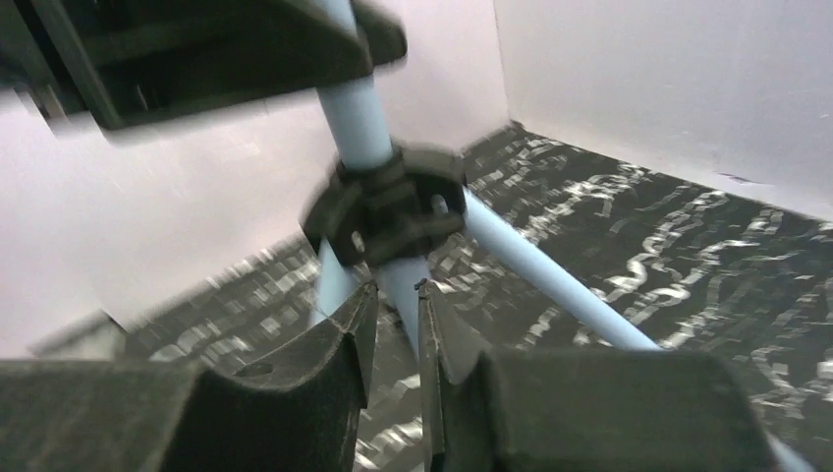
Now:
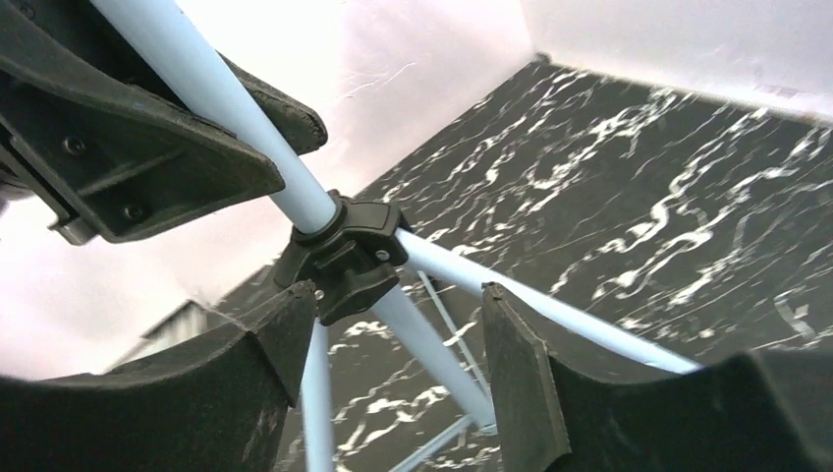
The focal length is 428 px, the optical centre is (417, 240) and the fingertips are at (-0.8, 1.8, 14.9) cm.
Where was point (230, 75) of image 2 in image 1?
out of view
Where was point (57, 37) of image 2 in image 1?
out of view
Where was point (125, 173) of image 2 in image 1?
[165, 40]
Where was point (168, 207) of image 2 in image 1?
[196, 100]
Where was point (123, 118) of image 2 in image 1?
out of view
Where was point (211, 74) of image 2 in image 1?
out of view
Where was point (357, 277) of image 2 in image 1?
[416, 222]
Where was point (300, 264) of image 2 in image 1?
[345, 204]
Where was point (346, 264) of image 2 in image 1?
[400, 208]
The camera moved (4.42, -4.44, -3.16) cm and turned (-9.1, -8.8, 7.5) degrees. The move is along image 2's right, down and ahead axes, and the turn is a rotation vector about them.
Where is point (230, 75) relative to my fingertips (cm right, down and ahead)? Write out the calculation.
Match in image 1: out of view, so can't triangulate
Depth by eye ≈ 14.0 cm
Right of the camera = (x − centre x) × depth ÷ focal length = (230 − 417) × 14.0 ÷ 428 = -6.1 cm
Down from the camera = (y − centre y) × depth ÷ focal length = (75 − 240) × 14.0 ÷ 428 = -5.4 cm
Offset = (right, down, depth) − fingertips = (-6.1, -5.4, 14.0) − (-0.8, 1.8, 14.9) = (-5.3, -7.2, -0.9) cm
Between the fingers? no
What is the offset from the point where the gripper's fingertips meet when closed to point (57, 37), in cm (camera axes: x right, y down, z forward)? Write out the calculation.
Match in image 1: out of view, so can't triangulate
Depth by eye ≈ 15.0 cm
Right of the camera ≈ -12.8 cm
Down from the camera ≈ -7.2 cm
Offset = (right, down, depth) − fingertips = (-12.8, -7.2, 15.0) − (-0.8, 1.8, 14.9) = (-12.0, -9.0, 0.1) cm
Between the fingers? no
